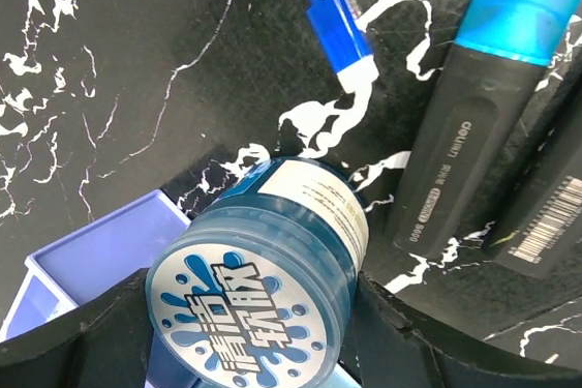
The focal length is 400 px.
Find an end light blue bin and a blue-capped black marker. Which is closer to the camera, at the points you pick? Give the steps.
End light blue bin: pixel (81, 265), depth ≈ 14.7 cm
Blue-capped black marker: pixel (513, 27), depth ≈ 11.1 cm
Compare the depths: 11.1 < 14.7
Closer to the camera: blue-capped black marker
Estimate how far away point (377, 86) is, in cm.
14.5
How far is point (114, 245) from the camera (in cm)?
16.2
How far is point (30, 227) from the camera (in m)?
0.256
